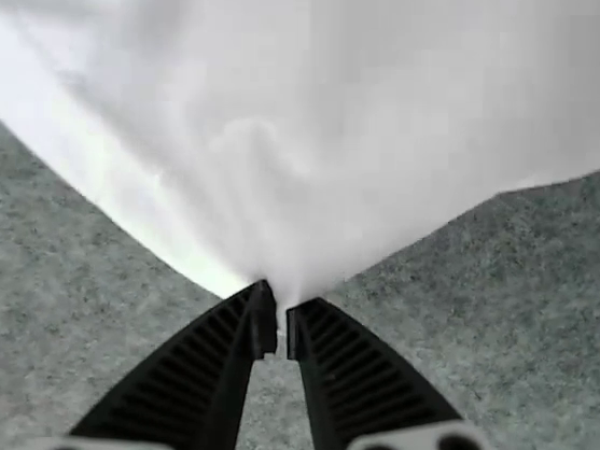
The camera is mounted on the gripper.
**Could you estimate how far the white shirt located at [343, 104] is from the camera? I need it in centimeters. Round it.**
13 cm

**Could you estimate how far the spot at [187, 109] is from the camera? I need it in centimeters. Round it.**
12 cm

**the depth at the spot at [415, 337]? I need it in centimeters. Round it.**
17 cm

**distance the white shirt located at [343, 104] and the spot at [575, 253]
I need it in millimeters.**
96 mm

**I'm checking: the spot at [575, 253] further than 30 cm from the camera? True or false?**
false

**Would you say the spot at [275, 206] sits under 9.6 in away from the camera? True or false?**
true

